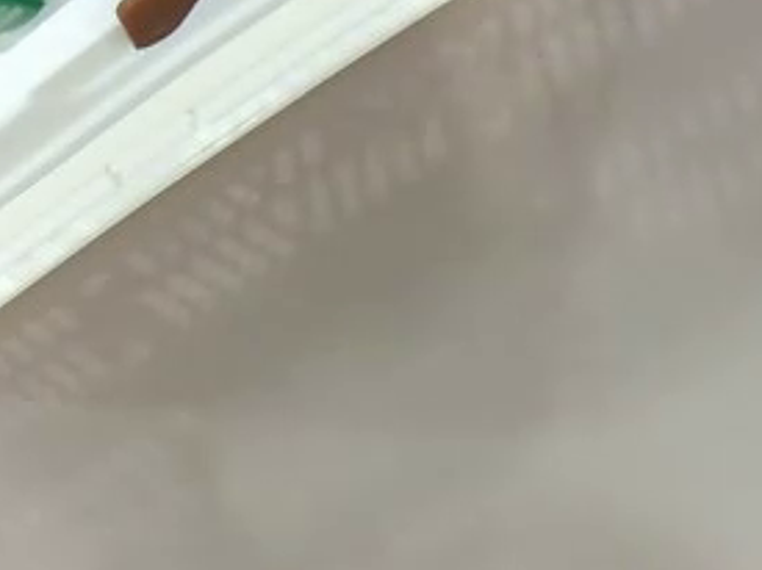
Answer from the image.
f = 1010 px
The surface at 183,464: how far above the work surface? 0.0cm
